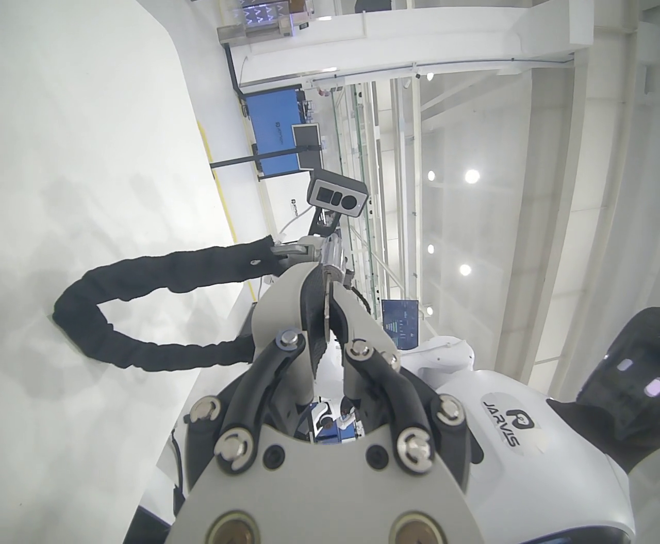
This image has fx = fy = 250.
Measured in 3D, the distance from point [347, 24] to the key near [326, 308] is 427 centimeters.
Measured in 3D, the distance from point [409, 242] to point [474, 161] is 188 centimeters.
Measured in 3D, the distance from point [558, 306] to point [531, 31] is 394 centimeters.
Measured in 3D, the distance from point [452, 64] to point [511, 410] is 441 centimeters.
Of the two, point [347, 24] and the key near [326, 308], the farther is point [347, 24].
Given point [511, 410] and point [409, 242], the farther one from the lens is point [409, 242].
As far as I can tell, point [474, 161] is 397 centimeters from the camera.
Of point [558, 306] and point [531, 31], the one in front from the camera's view is point [531, 31].
